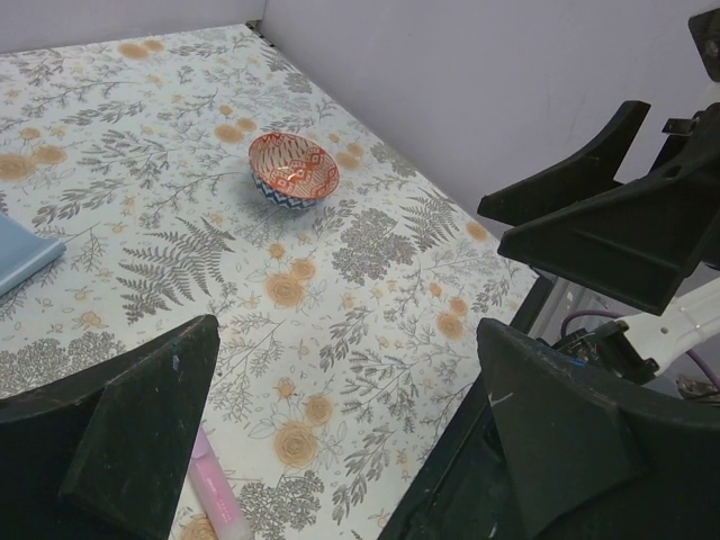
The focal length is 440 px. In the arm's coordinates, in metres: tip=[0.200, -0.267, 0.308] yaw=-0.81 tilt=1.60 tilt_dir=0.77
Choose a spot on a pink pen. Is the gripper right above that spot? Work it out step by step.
Pink pen: pixel (215, 493)
Going straight down, the gripper lands at: (207, 517)
Offset right in the picture ≈ 0.002 m
Offset up in the picture ≈ 0.018 m
Picture right, in the arm's axes = (cos(yaw), sin(yaw)) = (cos(-0.81), sin(-0.81)) = (0.689, -0.724)
Picture up, in the arm's axes = (-sin(yaw), cos(yaw)) = (0.724, 0.689)
Move = offset right · picture right + offset up · picture up = 0.002 · (0.689, -0.724) + 0.018 · (0.724, 0.689) = (0.014, 0.011) m
Target = tip + move = (0.200, -0.267) + (0.014, 0.011) = (0.214, -0.256) m
Distance to move = √(0.014² + 0.011²) = 0.018 m
Lined up (within 0.02 m)? 0.018 < 0.02, so yes
